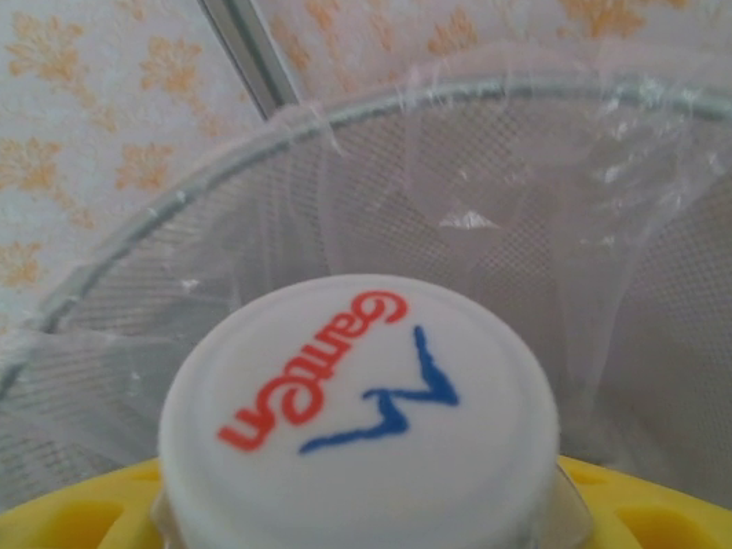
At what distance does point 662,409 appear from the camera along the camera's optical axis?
23.4cm

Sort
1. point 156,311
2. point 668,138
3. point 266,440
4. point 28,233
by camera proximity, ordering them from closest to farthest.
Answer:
1. point 266,440
2. point 668,138
3. point 156,311
4. point 28,233

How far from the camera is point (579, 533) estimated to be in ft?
0.211

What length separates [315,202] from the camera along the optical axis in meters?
0.175

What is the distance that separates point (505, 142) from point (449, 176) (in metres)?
0.021

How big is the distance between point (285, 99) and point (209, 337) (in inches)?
18.23

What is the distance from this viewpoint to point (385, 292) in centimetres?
8.5

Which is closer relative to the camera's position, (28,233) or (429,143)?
(429,143)

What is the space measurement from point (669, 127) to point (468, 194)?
2.46 inches

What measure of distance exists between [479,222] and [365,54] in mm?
197

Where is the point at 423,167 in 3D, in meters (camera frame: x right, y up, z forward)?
(0.018, 0.035, 0.174)

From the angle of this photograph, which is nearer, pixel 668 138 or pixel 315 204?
pixel 668 138

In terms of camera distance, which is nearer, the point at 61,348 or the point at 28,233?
the point at 61,348

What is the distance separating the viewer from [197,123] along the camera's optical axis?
1.654ft

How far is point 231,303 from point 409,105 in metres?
0.085

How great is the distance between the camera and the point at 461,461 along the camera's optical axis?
0.063 m

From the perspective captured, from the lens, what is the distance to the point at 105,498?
0.072 metres

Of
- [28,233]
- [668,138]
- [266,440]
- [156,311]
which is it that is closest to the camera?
[266,440]

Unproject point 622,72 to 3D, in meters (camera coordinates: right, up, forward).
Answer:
(0.069, 0.054, 0.142)

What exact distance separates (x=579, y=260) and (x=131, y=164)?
424 millimetres

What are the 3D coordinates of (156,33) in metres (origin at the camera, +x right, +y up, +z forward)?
(-0.171, 0.197, 0.438)

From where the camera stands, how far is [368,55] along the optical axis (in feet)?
1.115

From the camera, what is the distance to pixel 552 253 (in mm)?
195
